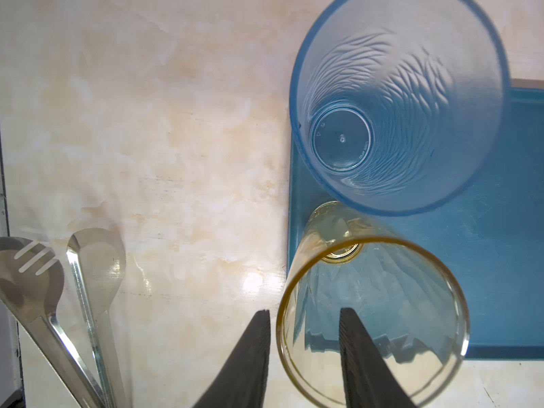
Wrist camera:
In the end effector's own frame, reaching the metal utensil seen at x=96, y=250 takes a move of 18.1 cm left, 4.5 cm down and 10.0 cm forward.
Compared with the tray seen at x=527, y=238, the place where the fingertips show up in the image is lower.
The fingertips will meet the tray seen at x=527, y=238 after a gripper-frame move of 24.2 cm right, 6.3 cm down and 13.3 cm forward.
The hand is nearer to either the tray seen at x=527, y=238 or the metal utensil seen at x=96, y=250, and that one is the metal utensil.
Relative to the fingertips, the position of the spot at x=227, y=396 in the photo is lower.
